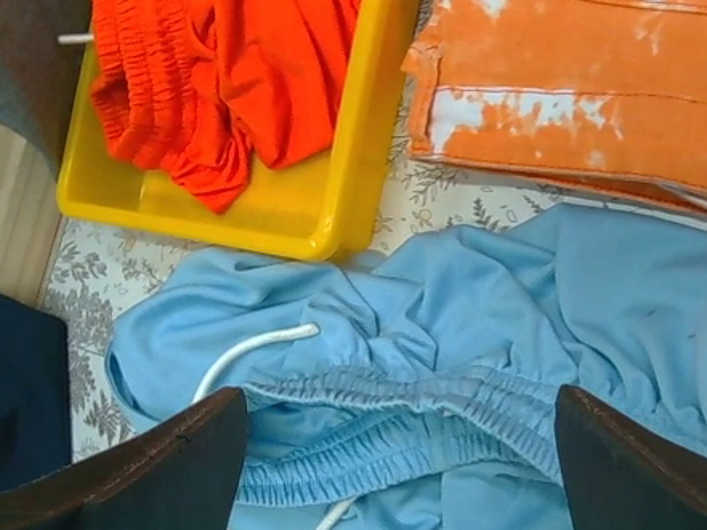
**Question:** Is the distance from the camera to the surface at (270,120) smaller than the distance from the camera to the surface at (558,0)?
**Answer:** No

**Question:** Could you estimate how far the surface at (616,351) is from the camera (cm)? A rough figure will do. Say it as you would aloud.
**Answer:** Twenty-seven centimetres

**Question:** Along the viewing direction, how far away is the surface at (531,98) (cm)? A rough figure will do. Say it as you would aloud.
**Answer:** Thirty-two centimetres

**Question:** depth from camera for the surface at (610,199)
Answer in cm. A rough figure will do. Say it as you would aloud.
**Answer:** Thirty-two centimetres

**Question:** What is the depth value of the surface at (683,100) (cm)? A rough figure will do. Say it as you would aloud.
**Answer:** Twenty-eight centimetres

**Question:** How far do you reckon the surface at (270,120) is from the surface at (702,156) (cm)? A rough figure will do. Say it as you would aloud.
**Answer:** Twenty-five centimetres

